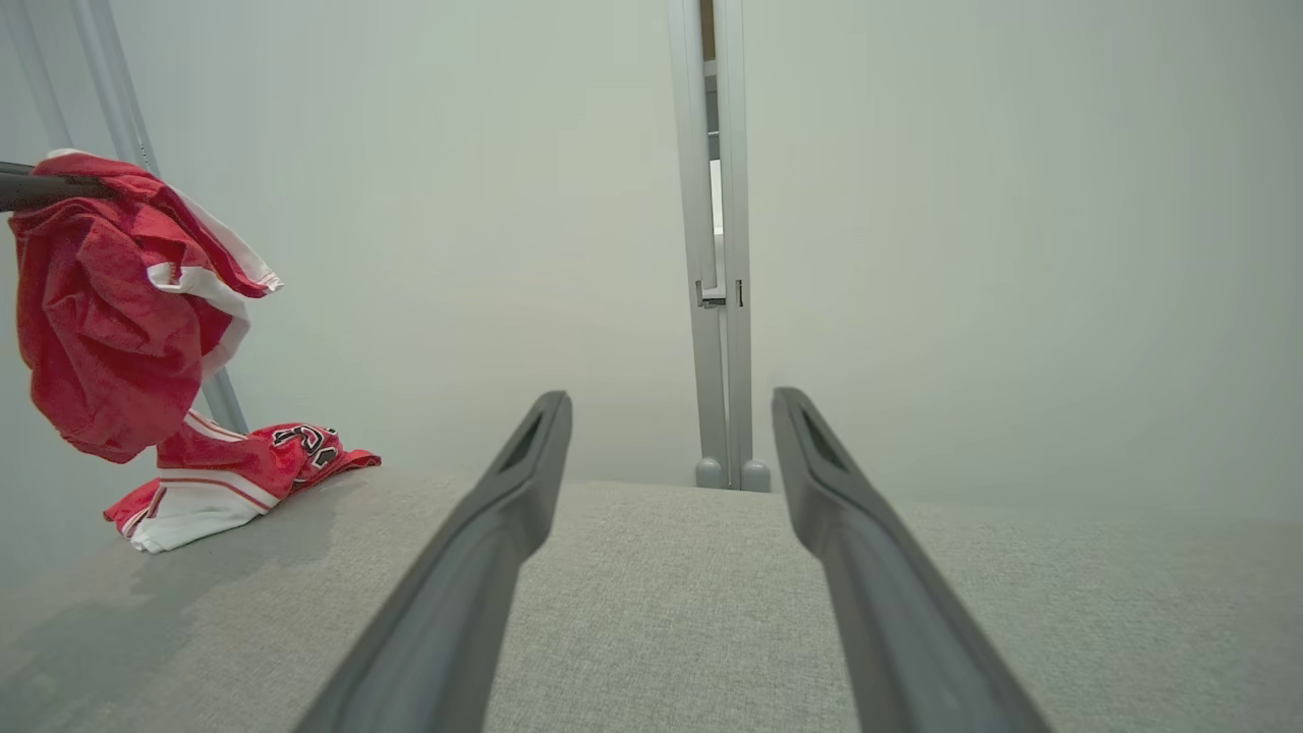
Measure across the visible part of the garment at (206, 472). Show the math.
Physical span ≈ 22.1 cm
Edge pixels: (105, 517), (312, 425)
Span in the image = √((312 − 105)² + (517 − 425)²) = 227 px
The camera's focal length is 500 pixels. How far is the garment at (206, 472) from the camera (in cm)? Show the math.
Distance = focal length × physical span / span in the image = 500 × 22.1 / 227 = 48.7 cm
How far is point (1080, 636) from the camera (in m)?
0.26
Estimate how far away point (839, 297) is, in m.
0.62
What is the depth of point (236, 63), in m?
0.76
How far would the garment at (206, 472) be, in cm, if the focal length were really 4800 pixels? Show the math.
Distance = focal length × physical span / span in the image = 4800 × 22.1 / 227 = 467.3 cm
